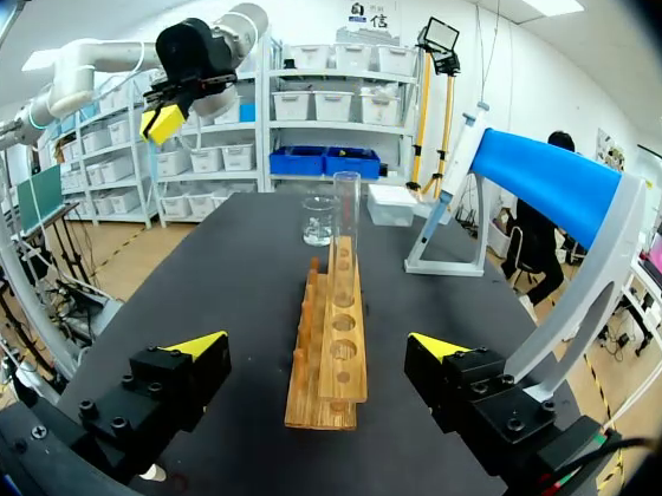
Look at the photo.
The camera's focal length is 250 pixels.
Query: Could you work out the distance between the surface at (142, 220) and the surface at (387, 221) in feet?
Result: 8.8 ft.
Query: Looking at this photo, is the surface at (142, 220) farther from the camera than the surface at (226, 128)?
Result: Yes.
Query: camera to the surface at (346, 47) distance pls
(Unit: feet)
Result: 4.6 ft.
